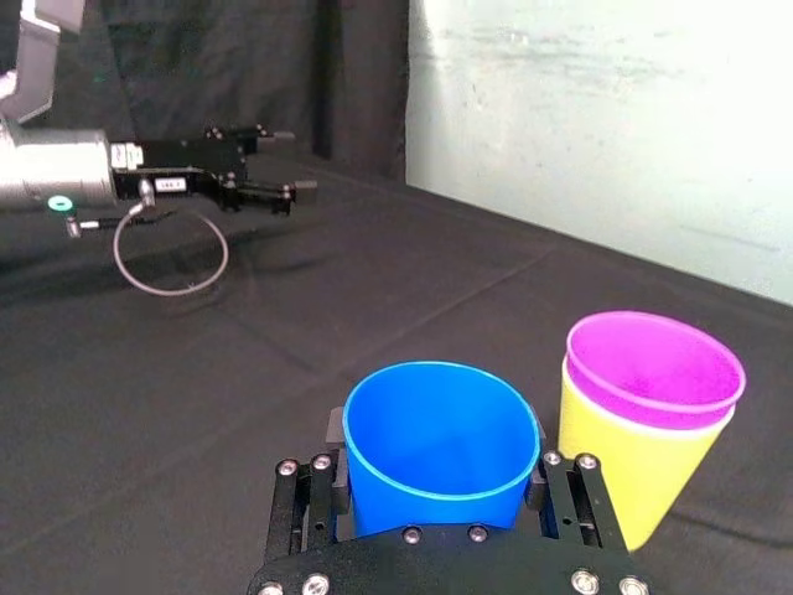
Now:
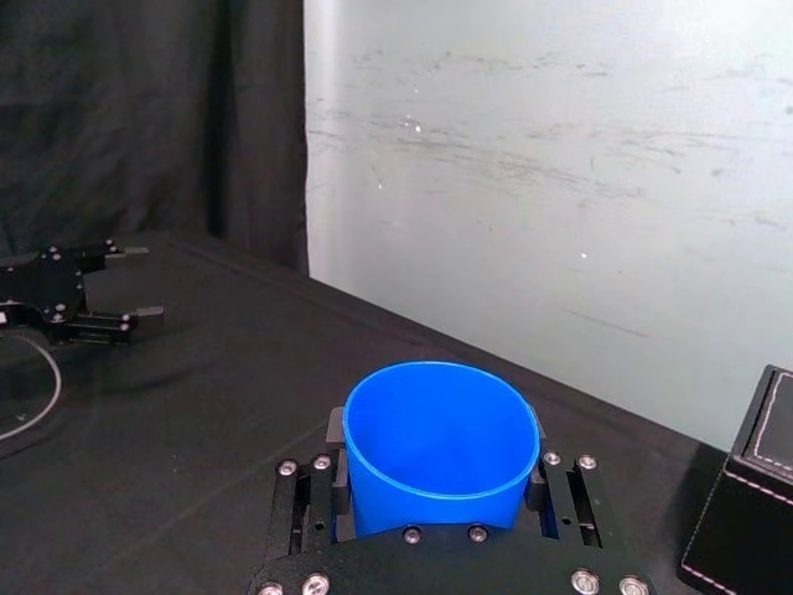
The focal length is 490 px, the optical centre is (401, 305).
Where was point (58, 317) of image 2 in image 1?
[231, 183]
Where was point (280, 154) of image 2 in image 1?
[383, 73]
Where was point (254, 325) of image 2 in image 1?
[377, 224]
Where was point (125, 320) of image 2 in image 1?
[286, 190]
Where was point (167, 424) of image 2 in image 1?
[318, 295]
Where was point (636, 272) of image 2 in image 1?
[771, 178]
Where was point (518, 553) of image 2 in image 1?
on the gripper
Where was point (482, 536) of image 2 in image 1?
on the gripper
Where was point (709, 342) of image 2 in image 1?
out of view
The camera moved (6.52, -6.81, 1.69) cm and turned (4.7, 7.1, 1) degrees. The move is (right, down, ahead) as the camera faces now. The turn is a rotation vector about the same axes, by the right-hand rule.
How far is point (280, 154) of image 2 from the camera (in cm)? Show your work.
Same point in image 1: (383, 73)
Lens distortion: small
With the camera's turn undone = (383, 73) rotated by (-4.7, -7.1, -1) degrees = (320, 119)
Shift in x = 320 − 280 = 40 px
Pixels from centre = 320 − 401 = -81 px
Depth = (focal length × move right − pixels from centre × move ahead) / shift = (490 × 6.52 − (-81) × 1.69) / 40 = (3194.8 − (-136.89)) / 40 = 3331.69 / 40 = 83.3 cm
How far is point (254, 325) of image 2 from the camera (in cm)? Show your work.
Same point in image 1: (377, 224)
Lens distortion: small
With the camera's turn undone = (377, 224) rotated by (-4.7, -7.1, -1) degrees = (315, 265)
Shift in x = 315 − 254 = 61 px
Pixels from centre = 315 − 401 = -86 px
Depth = (focal length × move right − pixels from centre × move ahead) / shift = (490 × 6.52 − (-86) × 1.69) / 61 = (3194.8 − (-145.34)) / 61 = 3340.14 / 61 = 54.8 cm
